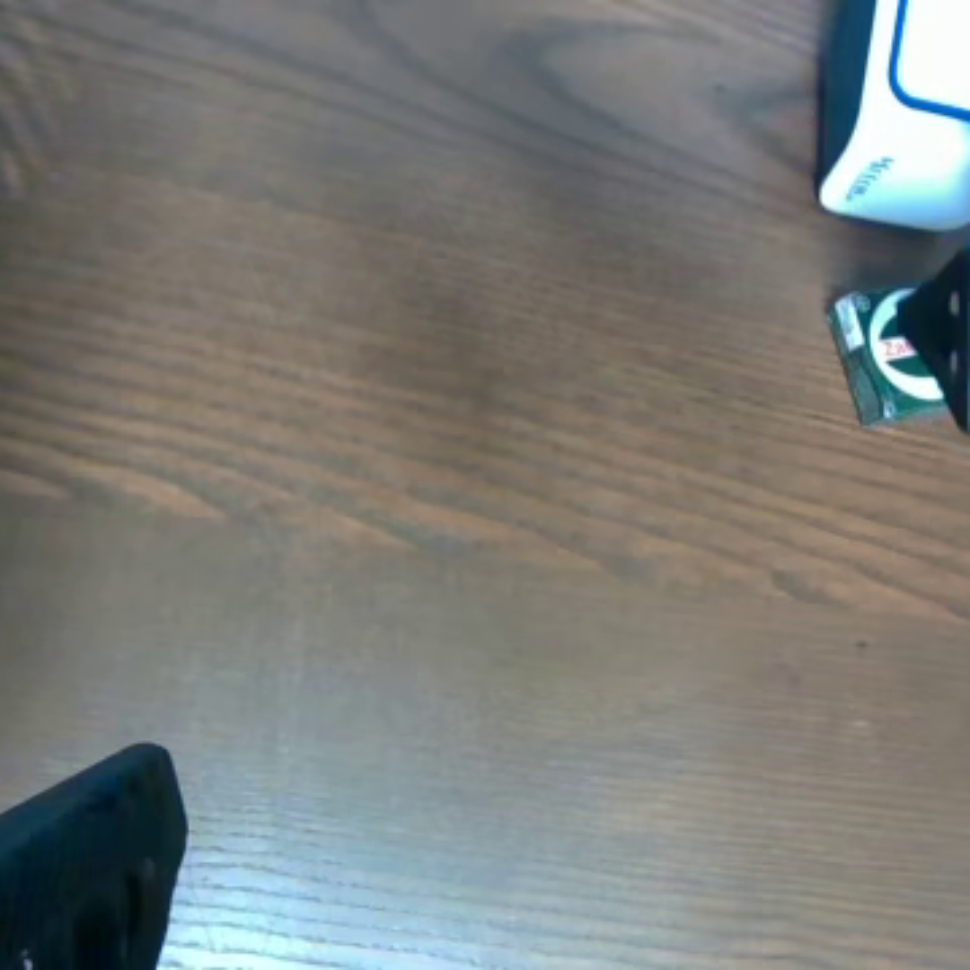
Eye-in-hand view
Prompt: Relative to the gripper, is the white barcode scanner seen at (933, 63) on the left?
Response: nope

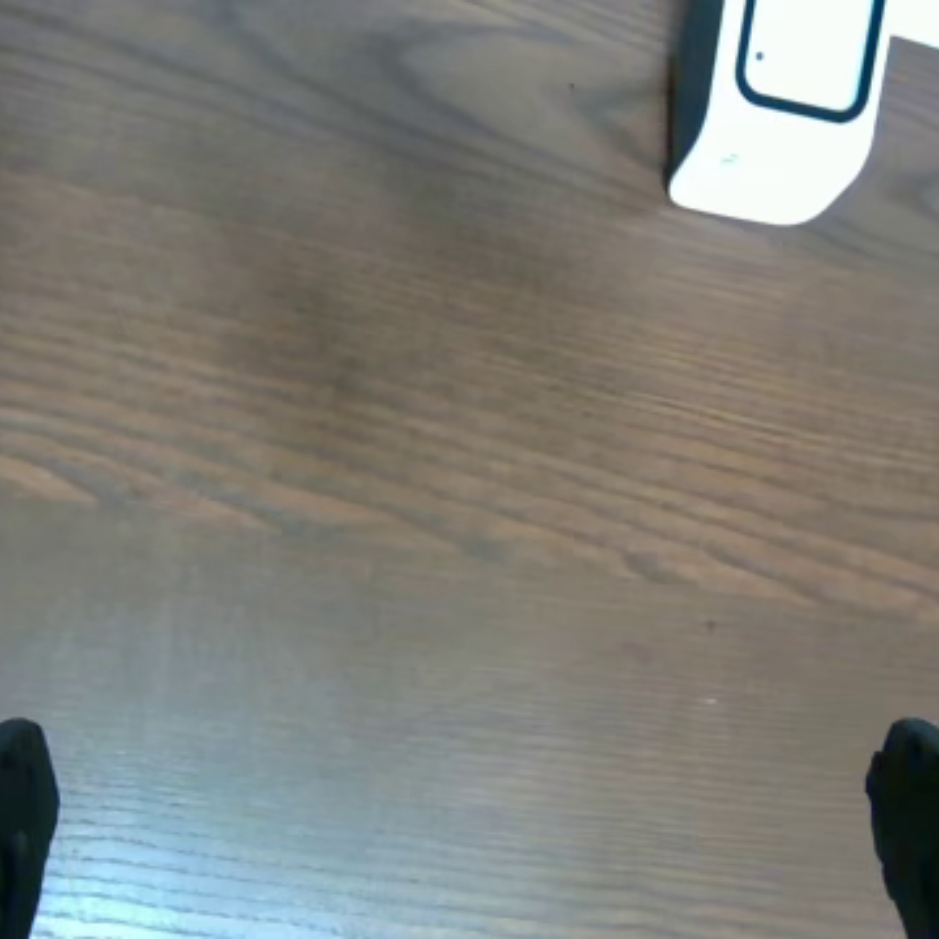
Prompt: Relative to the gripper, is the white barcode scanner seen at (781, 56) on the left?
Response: nope

